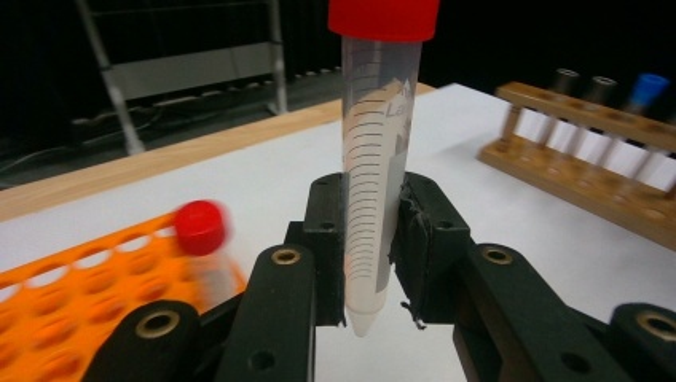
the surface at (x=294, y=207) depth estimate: 0.32 meters
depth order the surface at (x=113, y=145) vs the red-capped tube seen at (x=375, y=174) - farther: The surface at (x=113, y=145)
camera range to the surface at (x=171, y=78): 1.55 meters
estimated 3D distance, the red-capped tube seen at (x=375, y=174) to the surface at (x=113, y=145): 1.90 meters
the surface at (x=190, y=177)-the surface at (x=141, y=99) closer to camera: The surface at (x=190, y=177)
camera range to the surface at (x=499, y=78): 1.09 meters
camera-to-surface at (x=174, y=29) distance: 1.65 meters
